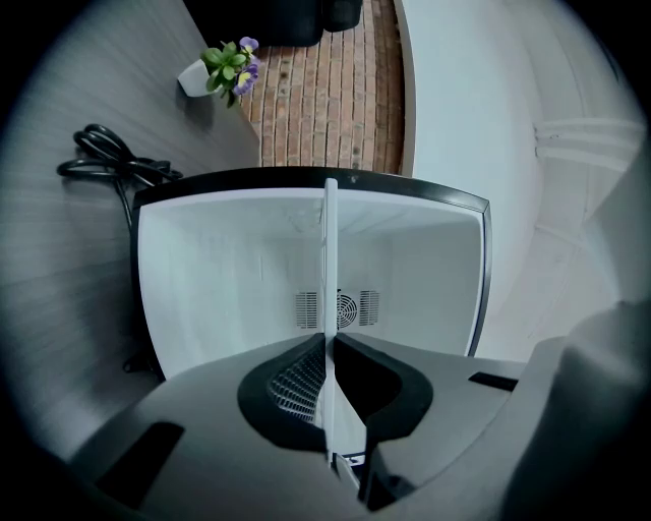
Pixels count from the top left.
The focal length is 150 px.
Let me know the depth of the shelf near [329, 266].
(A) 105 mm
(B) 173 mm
A

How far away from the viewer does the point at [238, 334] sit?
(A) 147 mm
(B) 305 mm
B

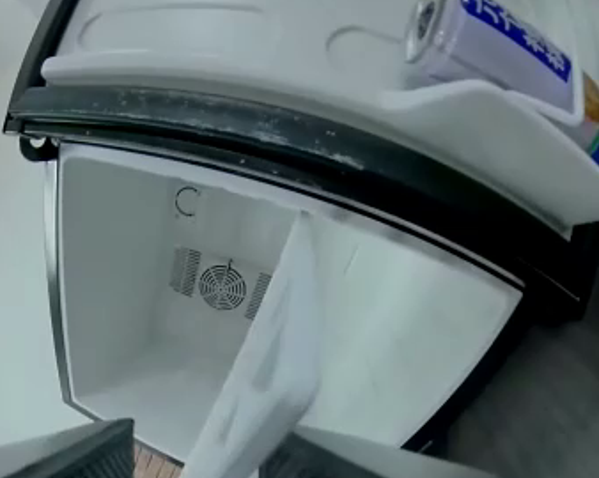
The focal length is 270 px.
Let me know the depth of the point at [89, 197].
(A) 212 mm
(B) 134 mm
A

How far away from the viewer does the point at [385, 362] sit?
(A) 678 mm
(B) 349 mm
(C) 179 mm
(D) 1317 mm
B

